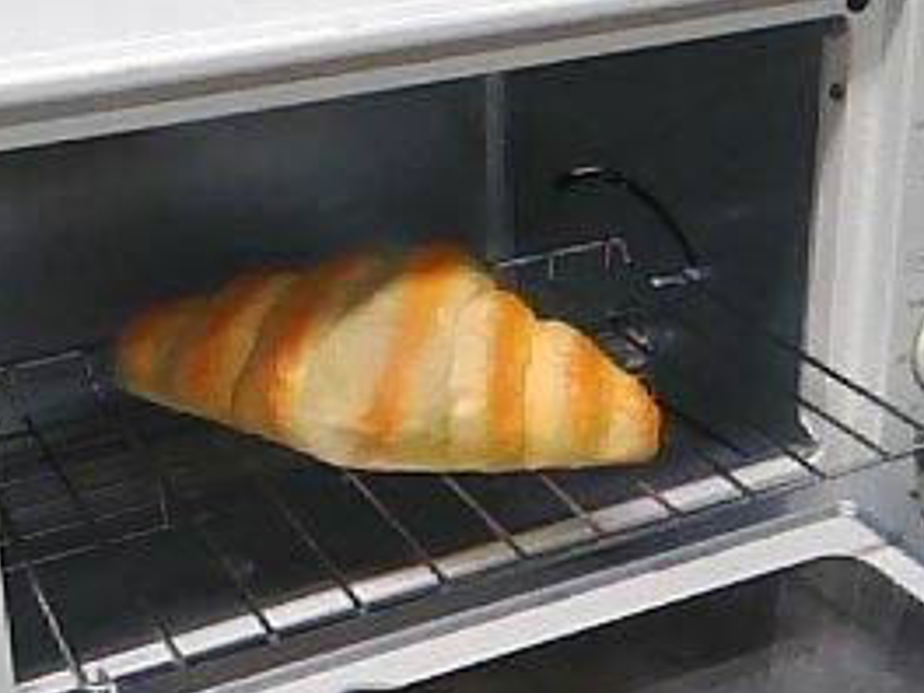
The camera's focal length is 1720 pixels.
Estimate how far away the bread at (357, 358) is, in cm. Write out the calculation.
Actual size ≈ 13.8 cm
Edges: (120, 358), (607, 358)
Size in pixels = 607 - 120 = 487 px
Distance = focal length * actual size / size in pixels = 1720 * 13.8 / 487 = 48.7 cm
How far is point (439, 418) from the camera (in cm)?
44.7
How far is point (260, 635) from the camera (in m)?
0.455
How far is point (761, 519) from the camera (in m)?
0.512
